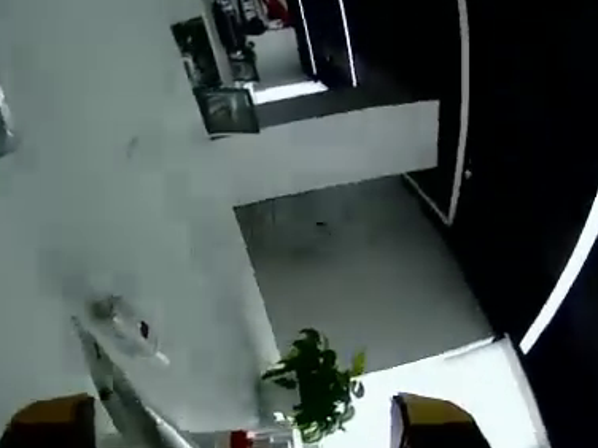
Prompt: what's the real distance the point at (59, 235) to the point at (240, 123)
(A) 203 centimeters
(B) 536 centimeters
(C) 330 centimeters
Response: (A)

Prompt: I need the actual distance from the point at (13, 146) to the point at (242, 270), not the on-screen one.
(A) 58 centimeters
(B) 101 centimeters
Response: (B)

Prompt: Of the two, the point at (13, 146) and the point at (242, 270), which one is farther back?
(A) the point at (13, 146)
(B) the point at (242, 270)
Response: (B)

Prompt: Farther one, the point at (285, 43) or the point at (59, 235)?
(A) the point at (285, 43)
(B) the point at (59, 235)
Response: (A)

Prompt: What's the distance between the point at (489, 420) and the point at (285, 43)?
(A) 516 centimeters
(B) 4275 centimeters
(C) 2113 centimeters
(D) 1045 centimeters
Response: (A)

Prompt: If I'm looking through this camera, how far away is the point at (240, 123)?
(A) 150 centimeters
(B) 302 centimeters
(C) 213 centimeters
Response: (C)

